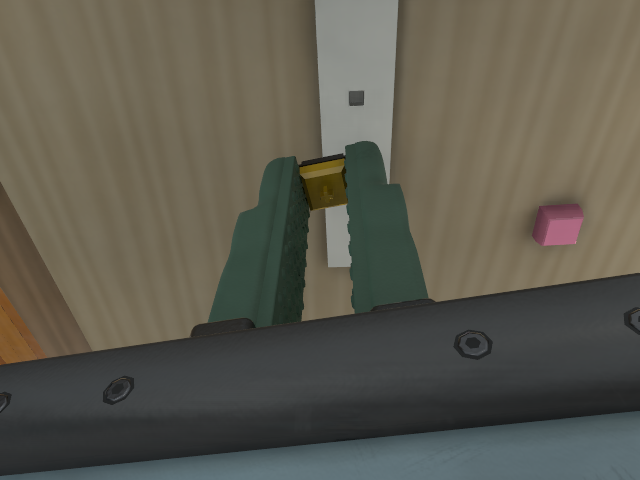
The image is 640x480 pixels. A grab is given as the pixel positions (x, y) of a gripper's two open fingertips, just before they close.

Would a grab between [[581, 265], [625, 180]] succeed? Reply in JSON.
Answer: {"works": false, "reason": "misses"}

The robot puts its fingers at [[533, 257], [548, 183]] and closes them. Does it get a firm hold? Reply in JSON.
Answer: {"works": true}

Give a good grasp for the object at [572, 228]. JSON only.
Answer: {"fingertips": [[513, 223], [597, 220]]}

